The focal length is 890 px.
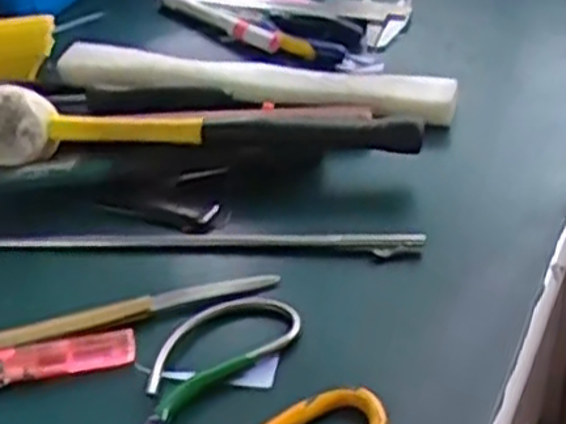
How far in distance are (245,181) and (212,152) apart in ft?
0.092

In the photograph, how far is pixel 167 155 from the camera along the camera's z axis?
1.908 feet

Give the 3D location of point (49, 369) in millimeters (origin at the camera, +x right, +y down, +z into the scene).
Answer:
(-121, 81, 473)

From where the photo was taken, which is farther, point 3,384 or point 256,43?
point 256,43

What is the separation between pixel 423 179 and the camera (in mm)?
582

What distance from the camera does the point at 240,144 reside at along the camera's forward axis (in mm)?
574

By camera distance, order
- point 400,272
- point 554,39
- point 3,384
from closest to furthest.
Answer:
1. point 3,384
2. point 400,272
3. point 554,39

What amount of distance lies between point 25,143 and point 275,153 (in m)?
0.156

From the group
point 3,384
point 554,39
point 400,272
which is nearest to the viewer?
point 3,384

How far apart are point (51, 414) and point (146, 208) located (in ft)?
0.529

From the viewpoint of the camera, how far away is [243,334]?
48.4 centimetres

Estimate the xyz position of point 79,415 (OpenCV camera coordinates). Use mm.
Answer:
(-100, 100, 449)

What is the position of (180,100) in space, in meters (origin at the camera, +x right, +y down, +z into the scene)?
(-0.075, -0.082, 0.651)

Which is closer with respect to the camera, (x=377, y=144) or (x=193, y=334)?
(x=193, y=334)

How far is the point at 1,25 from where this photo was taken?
0.669 m

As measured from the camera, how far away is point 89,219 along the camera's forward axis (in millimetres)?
578

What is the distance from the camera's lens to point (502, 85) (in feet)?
2.290

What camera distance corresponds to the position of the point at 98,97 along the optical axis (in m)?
0.653

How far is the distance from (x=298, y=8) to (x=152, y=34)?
133 millimetres

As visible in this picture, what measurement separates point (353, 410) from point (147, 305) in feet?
0.431

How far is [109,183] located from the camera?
1.930 ft

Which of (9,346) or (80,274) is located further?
(80,274)

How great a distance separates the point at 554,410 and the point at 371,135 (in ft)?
2.322
